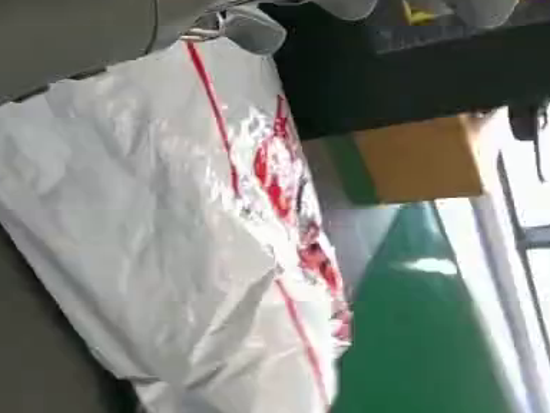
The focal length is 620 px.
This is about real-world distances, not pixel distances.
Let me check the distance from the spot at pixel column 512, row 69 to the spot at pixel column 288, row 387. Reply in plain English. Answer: Straight line: 22.8 centimetres.
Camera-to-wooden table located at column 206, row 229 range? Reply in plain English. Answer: This image doesn't seem to have a wooden table in it.
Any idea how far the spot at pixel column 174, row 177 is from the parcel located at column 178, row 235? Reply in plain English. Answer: About 2.6 centimetres apart.
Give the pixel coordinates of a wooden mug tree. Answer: I can't tell, because I don't see any wooden mug tree.
